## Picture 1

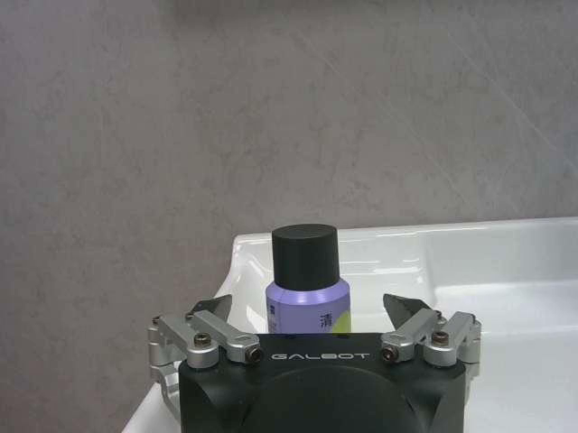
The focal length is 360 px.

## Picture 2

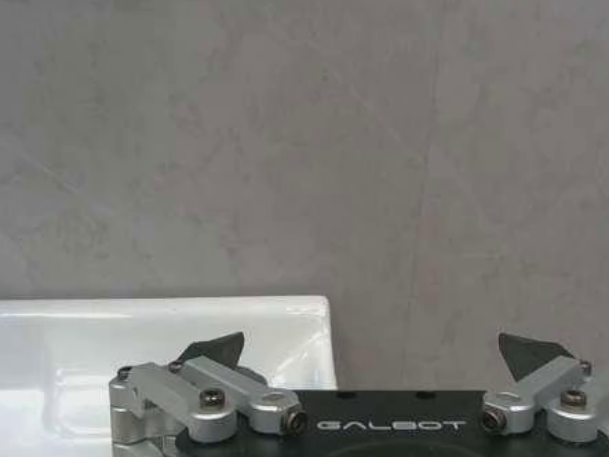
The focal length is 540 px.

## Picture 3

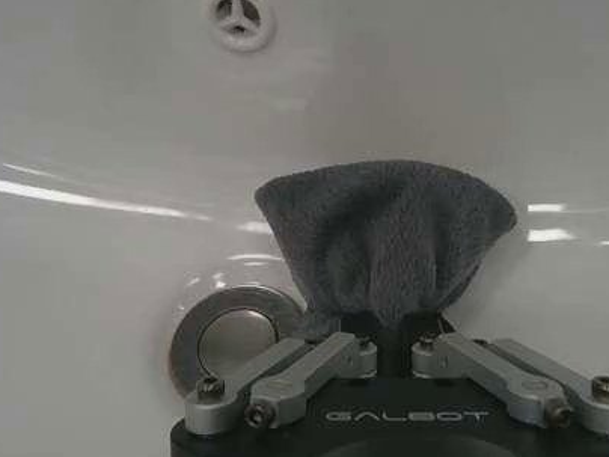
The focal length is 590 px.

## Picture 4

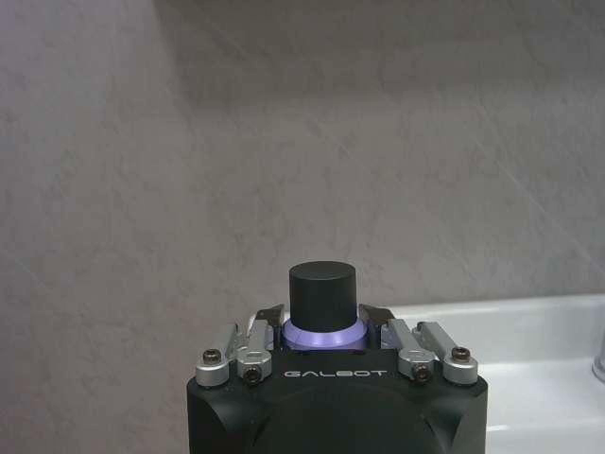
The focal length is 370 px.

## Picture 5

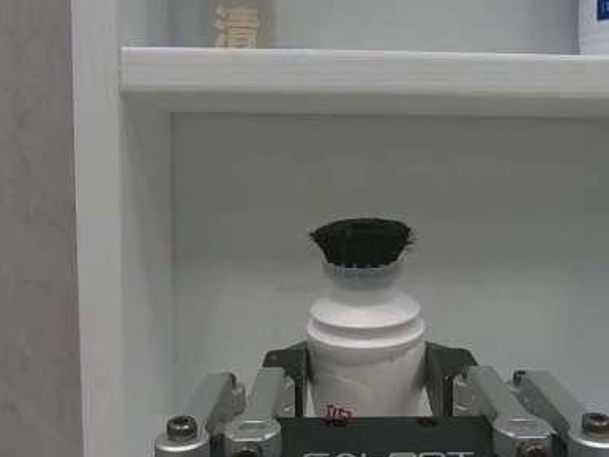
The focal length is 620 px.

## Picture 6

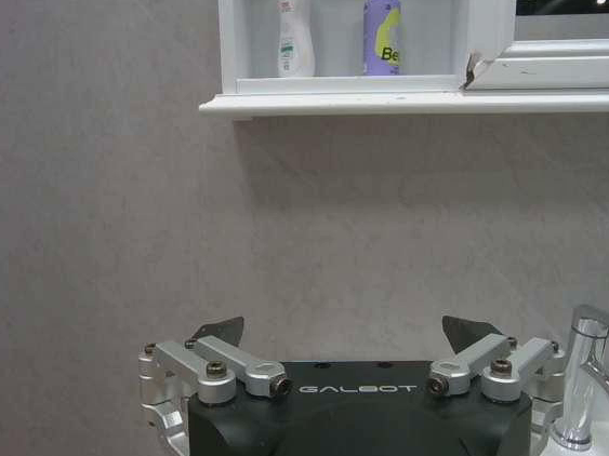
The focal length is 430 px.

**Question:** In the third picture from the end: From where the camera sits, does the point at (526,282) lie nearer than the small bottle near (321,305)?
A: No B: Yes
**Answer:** A: No

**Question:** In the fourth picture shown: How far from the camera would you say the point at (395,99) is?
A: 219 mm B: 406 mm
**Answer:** B: 406 mm

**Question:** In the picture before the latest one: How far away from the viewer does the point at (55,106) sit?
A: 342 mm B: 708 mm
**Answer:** A: 342 mm

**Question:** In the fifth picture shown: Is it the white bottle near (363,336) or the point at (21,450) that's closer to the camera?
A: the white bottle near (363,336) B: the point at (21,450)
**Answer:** A: the white bottle near (363,336)

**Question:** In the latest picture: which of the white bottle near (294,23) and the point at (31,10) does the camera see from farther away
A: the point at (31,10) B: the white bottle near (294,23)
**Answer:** A: the point at (31,10)

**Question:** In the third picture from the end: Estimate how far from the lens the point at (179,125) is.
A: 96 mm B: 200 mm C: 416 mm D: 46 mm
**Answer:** C: 416 mm

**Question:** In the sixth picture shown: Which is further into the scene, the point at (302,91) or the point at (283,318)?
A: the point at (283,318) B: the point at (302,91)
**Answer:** A: the point at (283,318)

